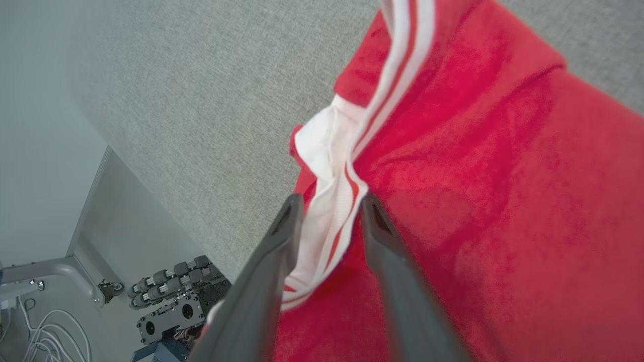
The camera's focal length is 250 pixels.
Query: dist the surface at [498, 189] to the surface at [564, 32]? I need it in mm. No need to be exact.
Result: 73
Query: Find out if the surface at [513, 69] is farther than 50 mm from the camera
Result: Yes.
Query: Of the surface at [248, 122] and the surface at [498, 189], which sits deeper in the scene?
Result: surface at [248, 122]
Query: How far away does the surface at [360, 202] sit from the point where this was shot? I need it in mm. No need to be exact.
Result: 114
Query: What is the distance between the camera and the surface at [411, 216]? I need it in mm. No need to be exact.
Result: 123
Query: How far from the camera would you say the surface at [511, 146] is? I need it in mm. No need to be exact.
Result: 111
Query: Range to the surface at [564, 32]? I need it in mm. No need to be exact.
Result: 101
